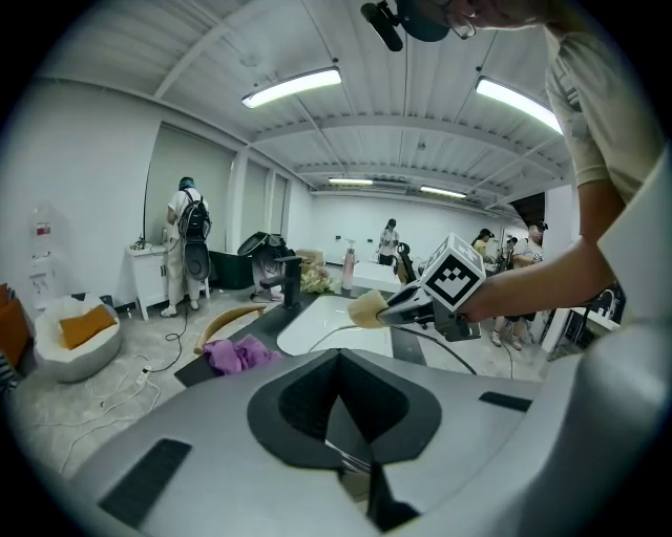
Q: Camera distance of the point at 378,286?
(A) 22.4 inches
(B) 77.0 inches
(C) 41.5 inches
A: (B) 77.0 inches
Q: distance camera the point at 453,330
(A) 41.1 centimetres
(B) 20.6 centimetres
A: (B) 20.6 centimetres
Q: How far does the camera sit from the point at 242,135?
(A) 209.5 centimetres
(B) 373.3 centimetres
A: (A) 209.5 centimetres
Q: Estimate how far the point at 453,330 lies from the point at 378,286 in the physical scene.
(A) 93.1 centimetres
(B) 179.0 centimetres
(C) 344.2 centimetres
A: (B) 179.0 centimetres
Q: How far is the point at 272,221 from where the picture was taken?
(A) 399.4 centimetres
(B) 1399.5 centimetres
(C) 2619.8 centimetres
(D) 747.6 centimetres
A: (A) 399.4 centimetres
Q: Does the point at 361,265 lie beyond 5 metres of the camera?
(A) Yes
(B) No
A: (B) No
